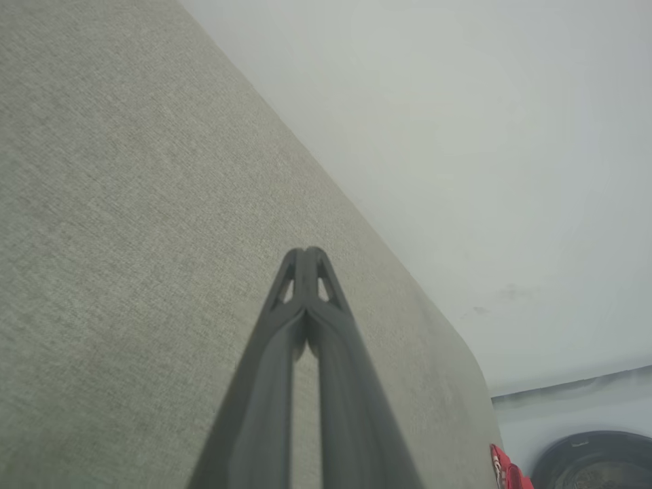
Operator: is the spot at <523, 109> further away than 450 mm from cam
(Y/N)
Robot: Y
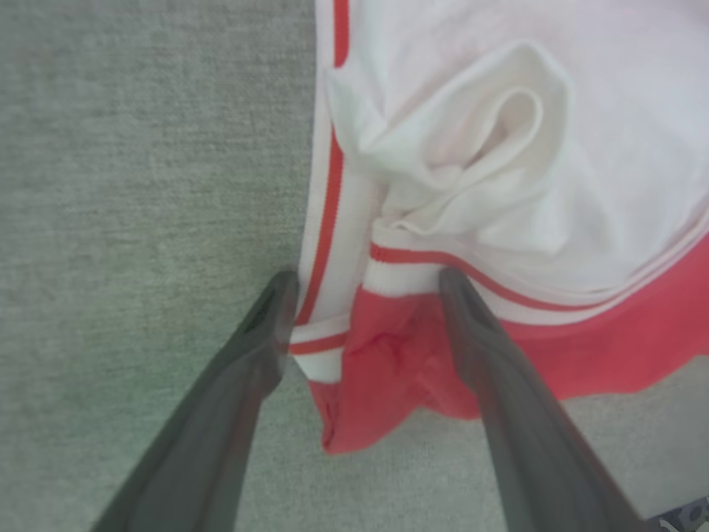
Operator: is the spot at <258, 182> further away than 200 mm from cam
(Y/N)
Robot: N
